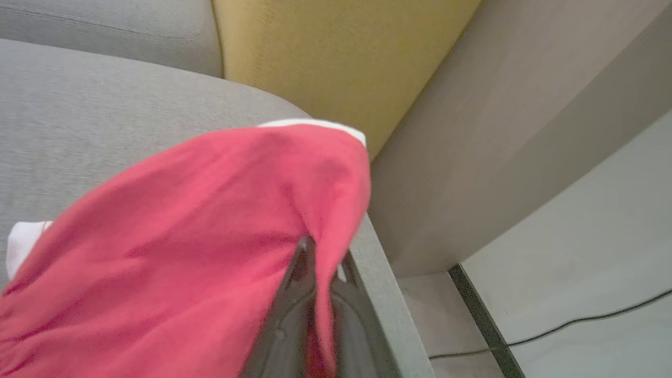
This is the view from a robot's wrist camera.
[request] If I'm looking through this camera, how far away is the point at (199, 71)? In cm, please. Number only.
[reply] 44.1
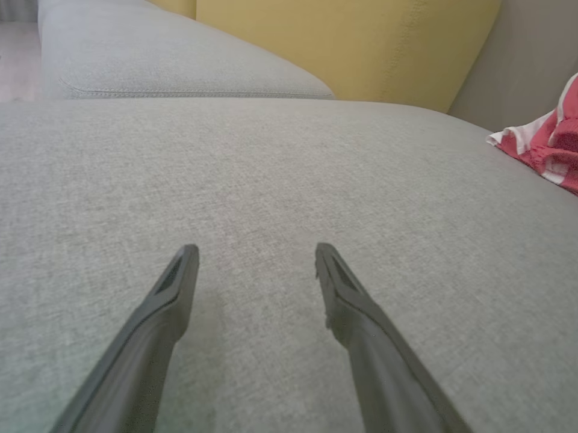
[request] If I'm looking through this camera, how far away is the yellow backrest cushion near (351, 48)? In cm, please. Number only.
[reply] 67.5
